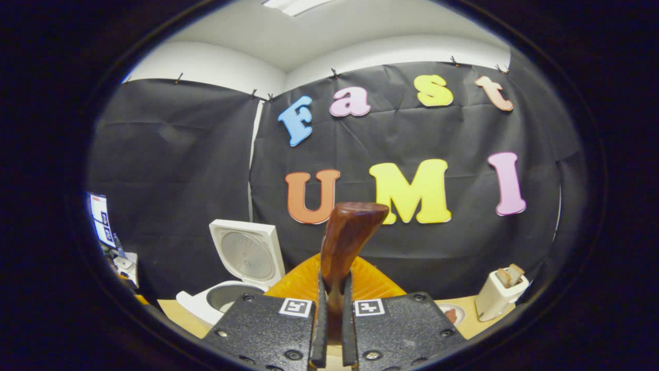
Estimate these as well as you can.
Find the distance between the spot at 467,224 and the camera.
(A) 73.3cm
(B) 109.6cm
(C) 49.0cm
C
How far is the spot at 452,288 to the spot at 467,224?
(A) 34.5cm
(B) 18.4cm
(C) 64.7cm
A
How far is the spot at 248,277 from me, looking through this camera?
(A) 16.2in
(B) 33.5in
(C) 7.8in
A
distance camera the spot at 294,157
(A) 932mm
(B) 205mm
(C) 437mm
A
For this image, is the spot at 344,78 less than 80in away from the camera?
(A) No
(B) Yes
B
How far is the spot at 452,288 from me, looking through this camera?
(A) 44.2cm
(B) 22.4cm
A
